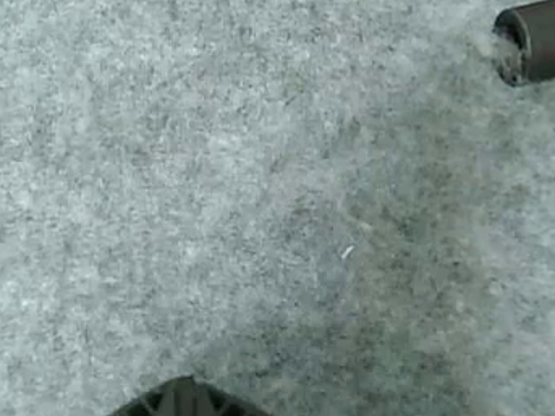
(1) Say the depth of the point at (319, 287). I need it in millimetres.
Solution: ~165 millimeters
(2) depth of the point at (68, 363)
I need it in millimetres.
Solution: ~156 millimeters
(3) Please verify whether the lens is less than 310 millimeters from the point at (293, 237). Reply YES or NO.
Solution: YES
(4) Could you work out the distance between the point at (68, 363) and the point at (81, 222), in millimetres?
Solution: ~33 millimeters
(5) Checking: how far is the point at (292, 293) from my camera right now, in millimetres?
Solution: ~164 millimeters
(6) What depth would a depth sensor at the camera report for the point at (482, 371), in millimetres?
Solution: ~159 millimeters
